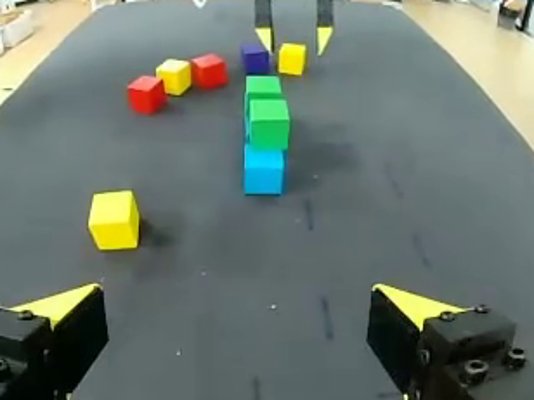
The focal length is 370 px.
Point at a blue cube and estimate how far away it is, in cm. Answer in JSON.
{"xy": [264, 165], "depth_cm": 28.2}
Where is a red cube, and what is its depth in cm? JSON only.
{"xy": [144, 92], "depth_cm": 37.3}
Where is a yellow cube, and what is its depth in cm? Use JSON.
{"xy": [113, 213], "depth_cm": 24.0}
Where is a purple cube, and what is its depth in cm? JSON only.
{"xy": [257, 58], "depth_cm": 44.7}
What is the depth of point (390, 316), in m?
0.09
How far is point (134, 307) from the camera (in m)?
0.22
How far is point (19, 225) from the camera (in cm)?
26.3
